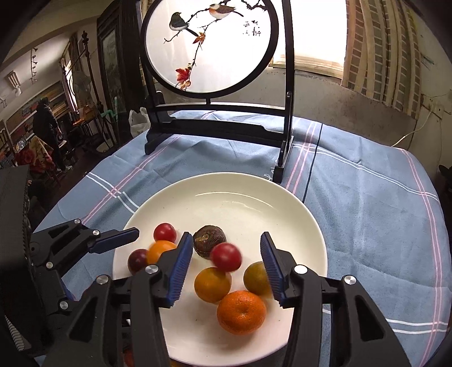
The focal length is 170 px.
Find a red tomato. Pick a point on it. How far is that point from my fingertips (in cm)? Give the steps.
Where the fingertips would meet: at (228, 240), depth ≈ 12.9 cm
Red tomato: at (225, 255), depth ≈ 15.6 cm
Ahead = object depth - fingertip depth = 15.6 - 12.9 = 2.7 cm
Right of the fingertips ≈ -0.3 cm
Down from the fingertips ≈ 2.3 cm
Distance = √(ahead² + right² + down²) = √(2.7² + (-0.3)² + 2.3²) = 3.6 cm
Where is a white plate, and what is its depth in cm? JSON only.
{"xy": [248, 205], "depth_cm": 24.8}
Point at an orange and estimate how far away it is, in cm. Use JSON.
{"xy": [240, 312], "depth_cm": 12.2}
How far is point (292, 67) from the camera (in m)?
0.213
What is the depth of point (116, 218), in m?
0.263
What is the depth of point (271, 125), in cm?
44.2
